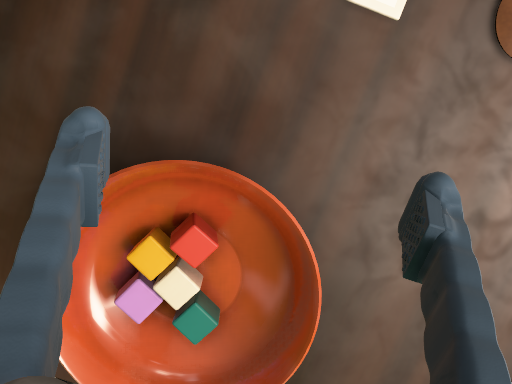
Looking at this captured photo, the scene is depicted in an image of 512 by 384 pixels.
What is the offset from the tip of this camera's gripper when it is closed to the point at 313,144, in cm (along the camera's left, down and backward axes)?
(-3.8, -2.6, -12.1)

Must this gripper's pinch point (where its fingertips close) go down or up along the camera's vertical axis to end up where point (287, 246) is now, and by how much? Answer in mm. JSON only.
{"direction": "down", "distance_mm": 45}

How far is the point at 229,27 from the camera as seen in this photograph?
0.281 metres

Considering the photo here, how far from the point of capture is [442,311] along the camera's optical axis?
11.6cm

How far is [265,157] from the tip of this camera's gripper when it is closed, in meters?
0.123

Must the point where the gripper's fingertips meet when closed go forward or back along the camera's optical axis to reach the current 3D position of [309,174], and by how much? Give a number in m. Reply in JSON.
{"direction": "forward", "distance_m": 0.125}

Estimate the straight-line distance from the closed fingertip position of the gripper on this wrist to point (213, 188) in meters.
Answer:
0.111

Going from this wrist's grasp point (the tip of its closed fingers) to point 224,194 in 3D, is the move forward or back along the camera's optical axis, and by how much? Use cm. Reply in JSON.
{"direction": "forward", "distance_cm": 10.8}

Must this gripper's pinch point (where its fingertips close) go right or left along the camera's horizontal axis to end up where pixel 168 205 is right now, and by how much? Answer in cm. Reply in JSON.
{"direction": "left", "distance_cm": 6.4}

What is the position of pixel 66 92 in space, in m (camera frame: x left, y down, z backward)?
(0.130, -0.068, -0.287)

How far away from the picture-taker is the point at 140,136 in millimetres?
294

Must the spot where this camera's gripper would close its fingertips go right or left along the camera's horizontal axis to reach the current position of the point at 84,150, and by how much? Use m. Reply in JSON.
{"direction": "left", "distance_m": 0.060}

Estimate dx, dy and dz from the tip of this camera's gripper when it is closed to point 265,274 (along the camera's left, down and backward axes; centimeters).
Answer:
(-0.4, 6.8, -12.5)

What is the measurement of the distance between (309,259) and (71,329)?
0.548ft

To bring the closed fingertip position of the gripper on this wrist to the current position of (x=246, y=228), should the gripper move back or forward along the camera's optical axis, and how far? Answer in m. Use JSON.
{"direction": "forward", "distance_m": 0.118}

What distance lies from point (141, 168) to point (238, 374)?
164 millimetres

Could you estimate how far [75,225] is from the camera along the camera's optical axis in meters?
0.121

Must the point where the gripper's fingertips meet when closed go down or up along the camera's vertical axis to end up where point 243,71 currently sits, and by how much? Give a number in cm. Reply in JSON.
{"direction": "up", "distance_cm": 7.5}

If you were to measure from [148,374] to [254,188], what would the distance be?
163mm

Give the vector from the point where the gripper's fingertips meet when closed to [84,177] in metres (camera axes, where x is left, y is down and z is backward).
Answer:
(0.058, 0.003, 0.042)
